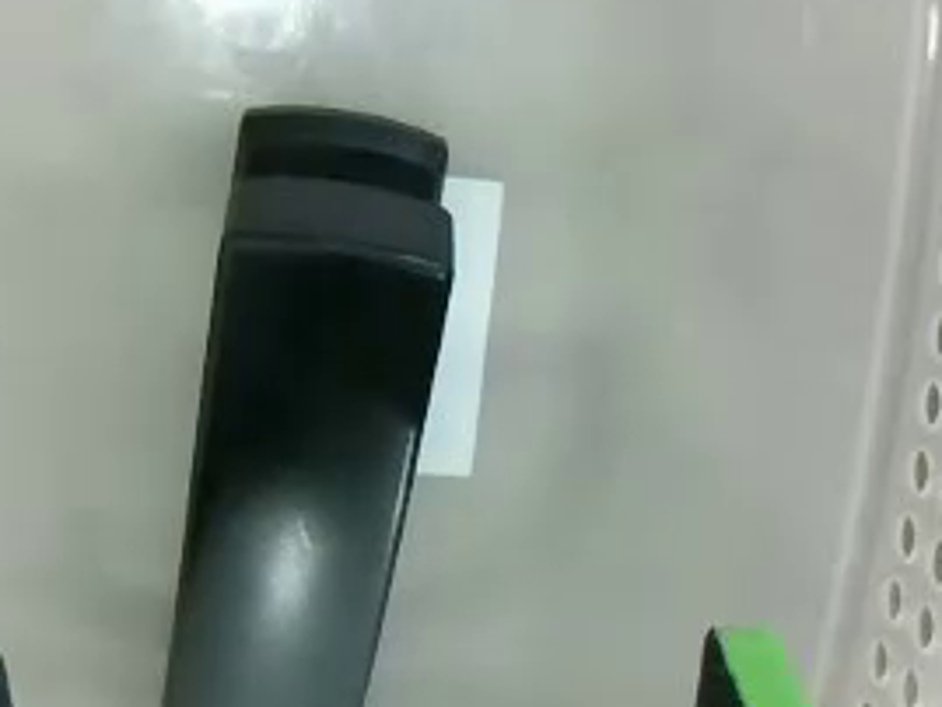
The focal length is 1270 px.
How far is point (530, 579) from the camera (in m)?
0.22
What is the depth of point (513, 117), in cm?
20.1
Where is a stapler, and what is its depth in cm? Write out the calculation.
Location: (295, 498)
Edges: (192, 478), (402, 513)
Span in pixels = √((402 − 192)² + (513 − 478)²) = 213 px
True span ≈ 2.8 cm
Distance from the camera = focal length × true span ÷ span in pixels = 1270 × 2.8 ÷ 213 = 16.7 cm
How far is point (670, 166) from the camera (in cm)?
20.3
